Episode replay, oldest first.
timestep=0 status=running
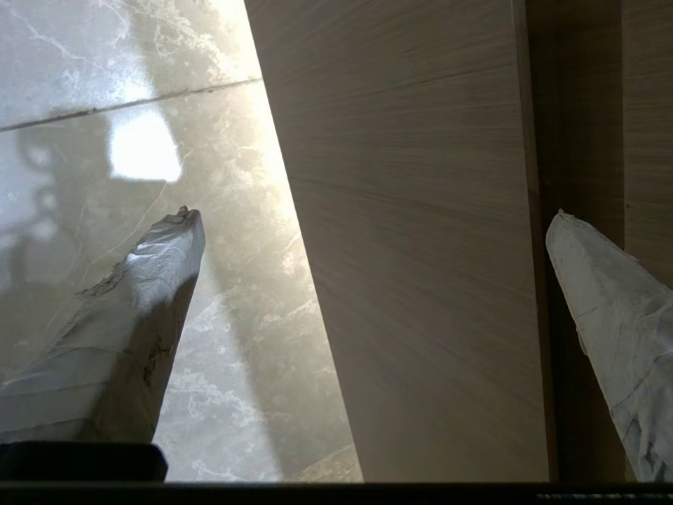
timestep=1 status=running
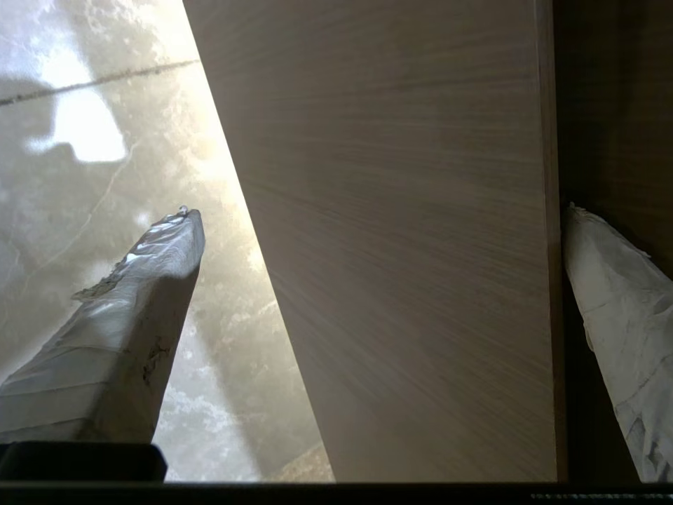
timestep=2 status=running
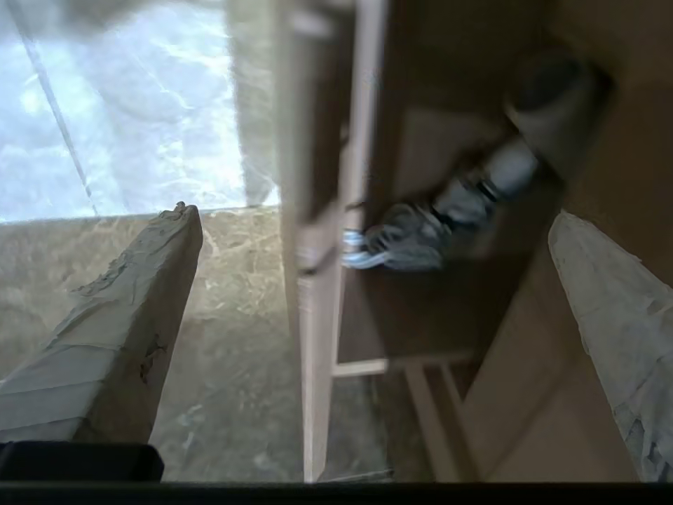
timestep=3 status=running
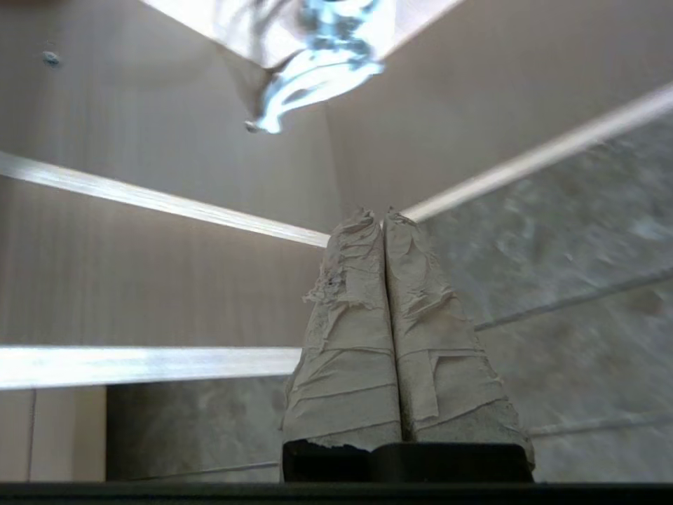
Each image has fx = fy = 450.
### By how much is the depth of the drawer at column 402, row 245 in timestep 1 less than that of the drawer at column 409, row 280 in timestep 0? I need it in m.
0.066 m

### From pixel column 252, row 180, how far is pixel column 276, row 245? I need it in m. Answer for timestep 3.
~0.047 m

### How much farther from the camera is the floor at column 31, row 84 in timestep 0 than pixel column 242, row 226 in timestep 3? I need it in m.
0.178 m

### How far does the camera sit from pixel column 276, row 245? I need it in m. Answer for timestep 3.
~0.303 m

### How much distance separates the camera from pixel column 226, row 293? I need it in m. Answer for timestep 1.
~0.538 m

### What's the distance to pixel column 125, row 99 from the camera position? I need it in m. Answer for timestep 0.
~0.505 m

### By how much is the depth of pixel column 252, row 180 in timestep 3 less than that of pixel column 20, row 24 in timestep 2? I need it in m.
0.209 m

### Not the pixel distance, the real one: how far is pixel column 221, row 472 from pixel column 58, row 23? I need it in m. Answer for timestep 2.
~0.542 m

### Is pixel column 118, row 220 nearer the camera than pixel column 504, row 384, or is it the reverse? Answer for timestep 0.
Pixel column 504, row 384

